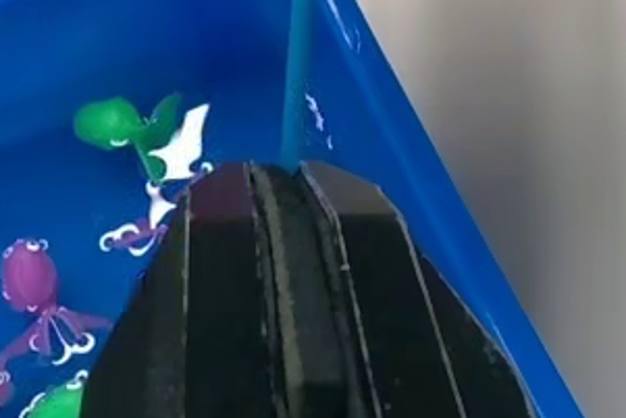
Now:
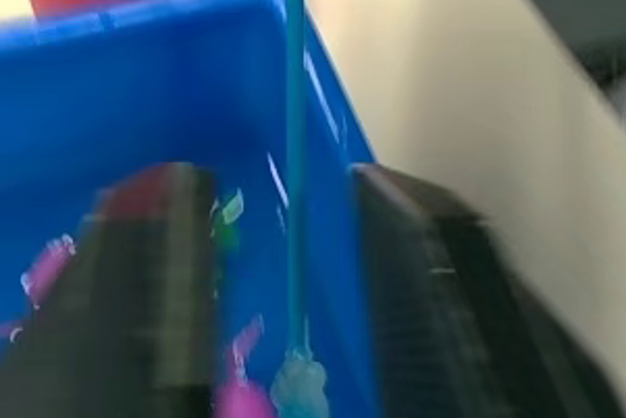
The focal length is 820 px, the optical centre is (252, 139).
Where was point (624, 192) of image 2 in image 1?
out of view
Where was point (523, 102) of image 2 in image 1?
[547, 0]
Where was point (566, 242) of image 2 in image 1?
[595, 138]
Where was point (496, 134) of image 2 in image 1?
[519, 35]
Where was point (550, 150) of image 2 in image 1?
[576, 47]
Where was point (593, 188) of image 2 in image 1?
[623, 81]
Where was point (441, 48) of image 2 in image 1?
out of view
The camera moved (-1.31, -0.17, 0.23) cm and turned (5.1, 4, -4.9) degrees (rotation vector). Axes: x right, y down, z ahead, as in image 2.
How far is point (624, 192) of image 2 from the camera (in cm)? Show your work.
Match in image 1: out of view, so can't triangulate
Estimated depth ~ 31.1 cm
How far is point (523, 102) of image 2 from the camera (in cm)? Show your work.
Match in image 1: (547, 0)
Lens distortion: small
With the camera's turn undone = (547, 0) rotated by (-5.1, -4, 4.9) degrees = (489, 99)
Disparity in x = 489 - 523 = -34 px
Pixels from centre = 489 - 252 = 237 px
Depth = (focal length * move right - pixels from centre * move ahead) / disparity = (820 * (-1.31) - 237 * 0.23) / (-34) = (-1074.2 - 54.51) / (-34) = -1128.71 / (-34) = 33.2 cm
